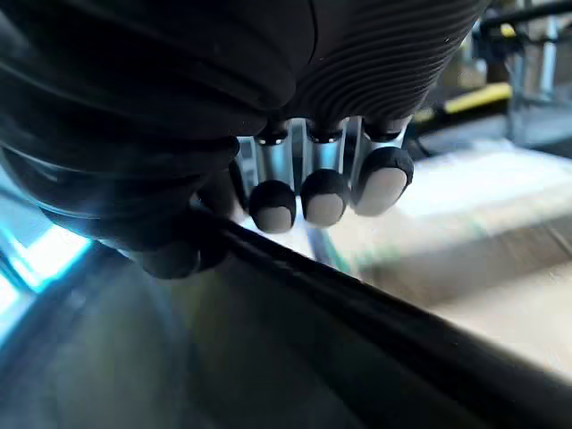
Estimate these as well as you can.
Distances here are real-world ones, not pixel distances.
Q: Please give distance of the spot at x=92, y=368 from the spot at x=108, y=365.
A: Roughly 0.9 centimeters.
Q: Which lies at the greater depth: the spot at x=92, y=368 or the spot at x=125, y=190?
A: The spot at x=92, y=368, I'd say.
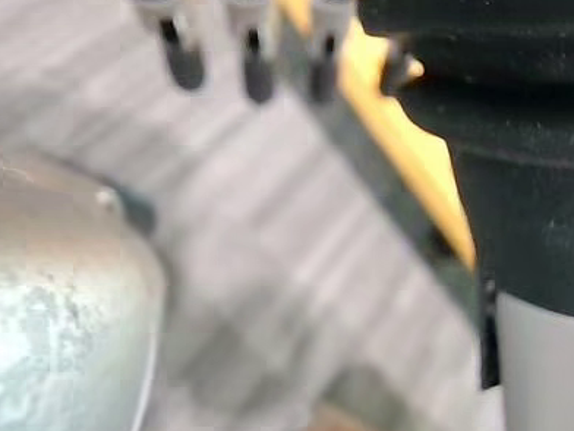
Q: Please give distance of the spot at x=495, y=383 from the spot at x=289, y=267.
A: Roughly 52.8 centimeters.
Q: Which lies at the greater depth: the spot at x=384, y=318 or the spot at x=495, y=383?
A: The spot at x=384, y=318, I'd say.
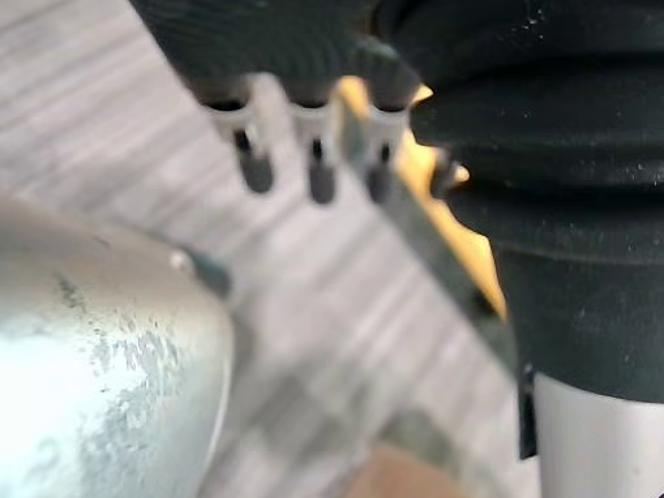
Q: Please give distance of the spot at x=582, y=476 from the spot at x=410, y=274.
A: Roughly 61.0 centimeters.
Q: Which lies at the greater depth: the spot at x=192, y=0 or the spot at x=410, y=274?
A: The spot at x=410, y=274, I'd say.
